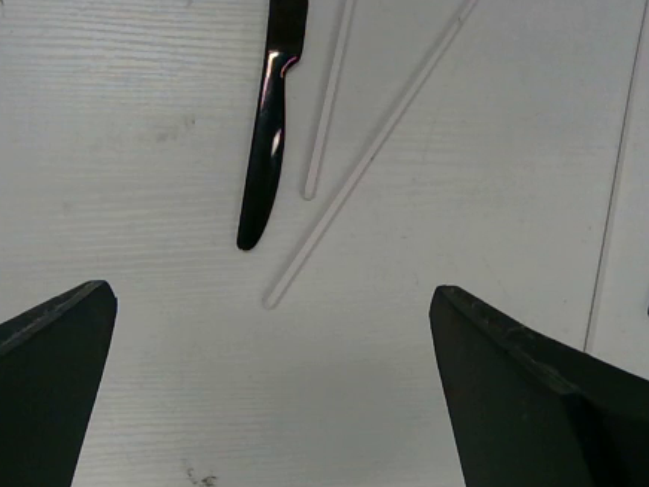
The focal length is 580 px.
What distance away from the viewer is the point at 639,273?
344 millimetres

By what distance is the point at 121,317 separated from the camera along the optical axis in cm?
29.5

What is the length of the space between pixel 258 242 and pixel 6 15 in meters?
0.166

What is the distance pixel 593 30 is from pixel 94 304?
30.8 cm

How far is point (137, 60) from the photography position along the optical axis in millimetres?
284

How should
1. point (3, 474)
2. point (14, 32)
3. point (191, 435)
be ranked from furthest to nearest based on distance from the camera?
point (191, 435), point (14, 32), point (3, 474)

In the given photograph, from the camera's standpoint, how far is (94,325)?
13.5 cm

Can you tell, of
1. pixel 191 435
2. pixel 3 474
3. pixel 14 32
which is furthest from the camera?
pixel 191 435

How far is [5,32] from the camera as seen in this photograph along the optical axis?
272mm

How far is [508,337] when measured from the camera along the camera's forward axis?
0.107 meters

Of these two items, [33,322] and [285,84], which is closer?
[33,322]

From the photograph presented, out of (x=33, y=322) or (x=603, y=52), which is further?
(x=603, y=52)

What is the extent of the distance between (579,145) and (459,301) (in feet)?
0.778

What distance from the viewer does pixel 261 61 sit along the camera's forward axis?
29.5 cm

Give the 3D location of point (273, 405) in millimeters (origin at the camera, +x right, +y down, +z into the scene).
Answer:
(-28, 87, 314)

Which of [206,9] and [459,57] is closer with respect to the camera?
[206,9]

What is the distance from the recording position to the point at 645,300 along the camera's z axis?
34.7 cm

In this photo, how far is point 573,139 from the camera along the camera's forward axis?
32.9 cm

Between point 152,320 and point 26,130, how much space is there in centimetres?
11.4

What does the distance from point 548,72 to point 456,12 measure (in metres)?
0.061

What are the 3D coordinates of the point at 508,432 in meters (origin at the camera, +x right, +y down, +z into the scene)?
(0.031, 0.032, 0.101)

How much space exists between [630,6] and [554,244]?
0.139 metres

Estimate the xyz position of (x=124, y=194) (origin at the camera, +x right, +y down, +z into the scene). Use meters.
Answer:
(-0.102, -0.025, 0.290)
